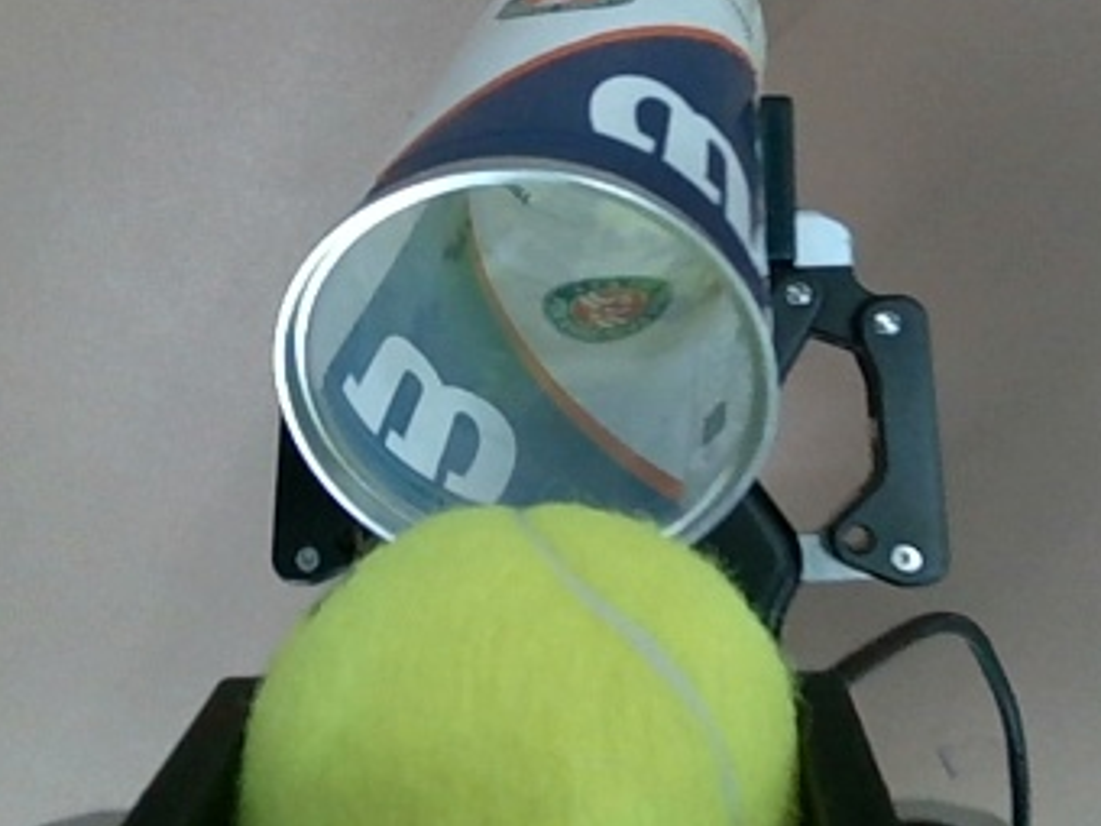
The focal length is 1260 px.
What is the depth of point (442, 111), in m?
0.206
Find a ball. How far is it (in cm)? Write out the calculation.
Location: (516, 766)
Opposite edges: (241, 770), (798, 770)
Apparent size = 798 - 241 = 557 px
Actual size ≈ 5.9 cm
Depth = focal length × actual size / apparent size = 1260 × 5.9 / 557 = 13.3 cm
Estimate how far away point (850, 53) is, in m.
0.372
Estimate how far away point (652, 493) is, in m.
0.219
